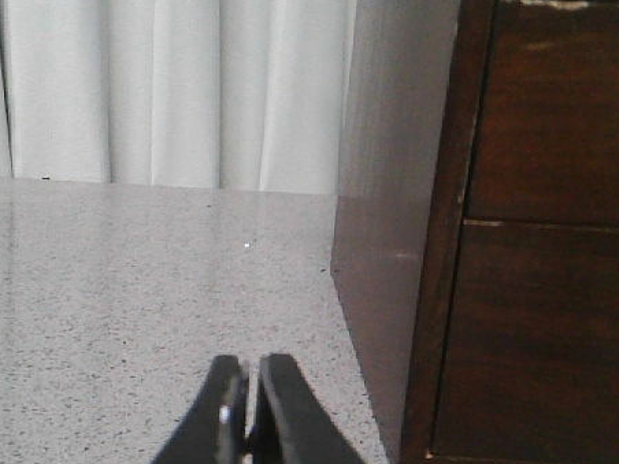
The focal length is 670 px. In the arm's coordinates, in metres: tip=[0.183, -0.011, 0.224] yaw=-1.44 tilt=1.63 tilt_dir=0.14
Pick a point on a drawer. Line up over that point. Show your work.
Drawer: pixel (562, 156)
Where the gripper would land: below the image
Error right in the image ≈ 0.114 m
Error up in the image ≈ 0.141 m
Image right, in the arm's axes = (cos(yaw), sin(yaw)) = (cos(-1.44), sin(-1.44)) = (0.130, -0.991)
Image up, in the arm's axes = (-sin(yaw), cos(yaw)) = (0.991, 0.130)
Move = error right · image right + error up · image up = 0.114 · (0.130, -0.991) + 0.141 · (0.991, 0.130) = (0.155, -0.095) m
Goal = tip + move = (0.183, -0.011) + (0.155, -0.095) = (0.338, -0.106) m
Length of the move = √(0.155² + (-0.095)²) = 0.182 m
Already lined up (within 0.02 m)? 0.182 ≥ 0.02, so no
